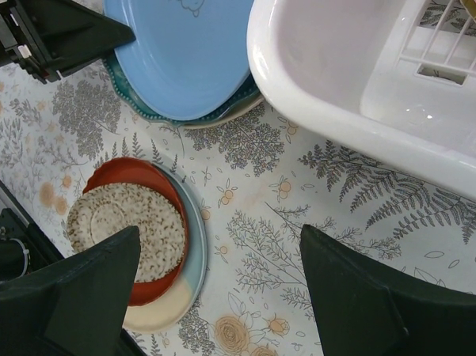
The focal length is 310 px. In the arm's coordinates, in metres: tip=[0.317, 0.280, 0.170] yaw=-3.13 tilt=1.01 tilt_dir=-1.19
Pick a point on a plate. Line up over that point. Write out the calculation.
Plate: at (184, 65)
Spot straight below the gripper: (307, 220)
Error right in the picture ≈ -0.080 m
Error up in the picture ≈ 0.132 m
Picture right, in the arm's axes = (cos(yaw), sin(yaw)) = (cos(-3.13), sin(-3.13)) = (-1.000, -0.012)
Picture up, in the arm's axes = (-sin(yaw), cos(yaw)) = (0.012, -1.000)
Move = error right × picture right + error up × picture up = -0.080 × (-1.000, -0.012) + 0.132 × (0.012, -1.000) = (0.082, -0.131) m
Goal = tip + move = (0.317, 0.280) + (0.082, -0.131) = (0.399, 0.149) m
Distance to move = √(0.082² + (-0.131)²) = 0.155 m
Lined up before the move (within 0.02 m)? 0.155 ≥ 0.02, so no
